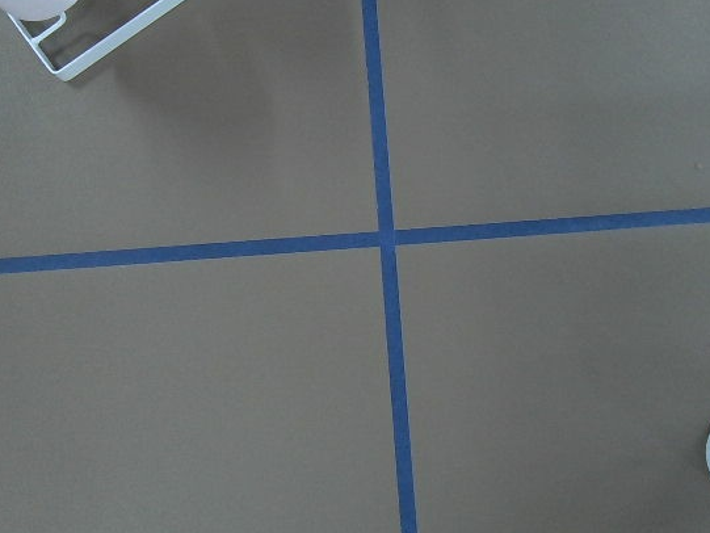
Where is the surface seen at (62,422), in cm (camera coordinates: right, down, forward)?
(-18.6, 9.9, 39.4)

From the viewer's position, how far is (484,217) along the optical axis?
0.393m

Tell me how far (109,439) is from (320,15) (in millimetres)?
307

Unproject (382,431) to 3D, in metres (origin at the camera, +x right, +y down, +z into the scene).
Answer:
(0.018, 0.104, 0.388)

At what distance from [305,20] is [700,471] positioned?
38.6cm

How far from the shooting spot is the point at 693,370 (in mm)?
385

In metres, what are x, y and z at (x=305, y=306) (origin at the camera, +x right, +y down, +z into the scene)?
(-0.032, 0.026, 0.393)

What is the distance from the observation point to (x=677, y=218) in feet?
1.278

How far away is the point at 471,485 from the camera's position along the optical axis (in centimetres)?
38.5

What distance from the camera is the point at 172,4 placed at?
40.3 centimetres

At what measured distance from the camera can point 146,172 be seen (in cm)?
40.1

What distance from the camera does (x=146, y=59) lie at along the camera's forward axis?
15.91 inches

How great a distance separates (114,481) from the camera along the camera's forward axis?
1.283 ft

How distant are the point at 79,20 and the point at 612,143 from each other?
361 millimetres

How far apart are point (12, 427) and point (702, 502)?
43.9 centimetres

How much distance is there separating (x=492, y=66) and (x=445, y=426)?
9.28 inches

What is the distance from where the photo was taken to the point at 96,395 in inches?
15.51

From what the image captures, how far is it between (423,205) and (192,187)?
15.1cm
